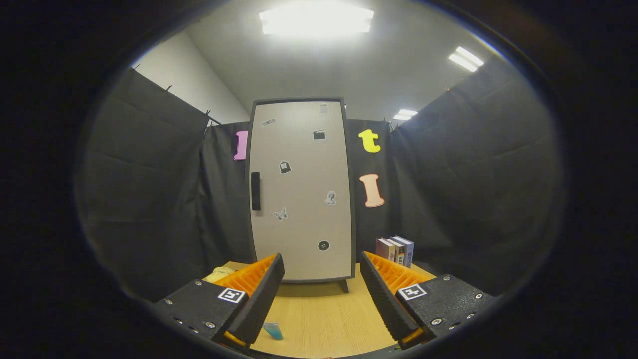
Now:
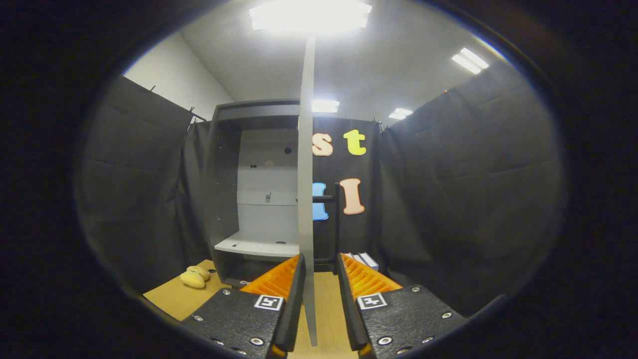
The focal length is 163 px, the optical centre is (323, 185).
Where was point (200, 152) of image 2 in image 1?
[222, 154]
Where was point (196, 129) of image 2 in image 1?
[213, 132]
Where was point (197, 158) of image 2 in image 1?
[219, 160]
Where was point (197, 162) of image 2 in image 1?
[219, 163]
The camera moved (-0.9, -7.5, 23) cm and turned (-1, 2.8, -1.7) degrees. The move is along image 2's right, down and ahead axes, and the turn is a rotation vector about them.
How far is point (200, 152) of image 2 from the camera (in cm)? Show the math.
Same point in image 1: (222, 154)
Lens distortion: too large to triangulate
Depth ~ 103.4 cm
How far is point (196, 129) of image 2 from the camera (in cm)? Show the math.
Same point in image 1: (213, 132)
Lens distortion: too large to triangulate
Depth ~ 104.7 cm
